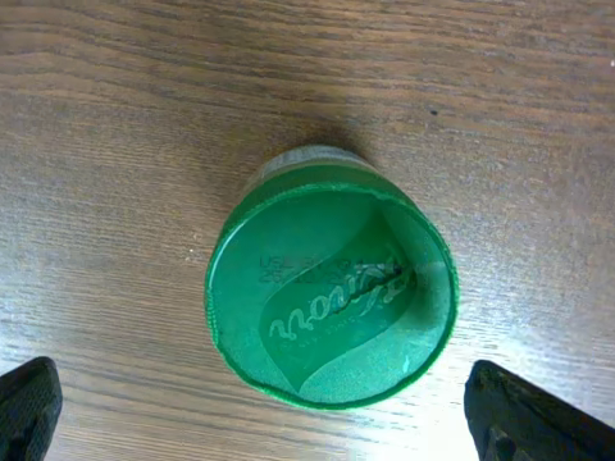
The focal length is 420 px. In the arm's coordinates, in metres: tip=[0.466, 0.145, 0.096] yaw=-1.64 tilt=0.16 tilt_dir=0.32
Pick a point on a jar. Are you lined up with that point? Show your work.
Jar: pixel (331, 297)
Going straight down, the gripper lands at: (264, 336)
Gap right in the picture ≈ 0.018 m
Gap up in the picture ≈ 0.011 m
Picture right, in the arm's axes = (cos(yaw), sin(yaw)) = (cos(-1.64), sin(-1.64)) = (-0.069, -0.998)
Picture up, in the arm's axes = (-sin(yaw), cos(yaw)) = (0.998, -0.069)
Move = gap right × picture right + gap up × picture up = 0.018 × (-0.069, -0.998) + 0.011 × (0.998, -0.069) = (0.010, -0.019) m
New position = tip + move = (0.466, 0.145) + (0.010, -0.019) = (0.476, 0.126) m
Length of the move = √(0.010² + (-0.019)²) = 0.021 m
Lined up (within 0.02 m)? 0.021 ≥ 0.02, so no
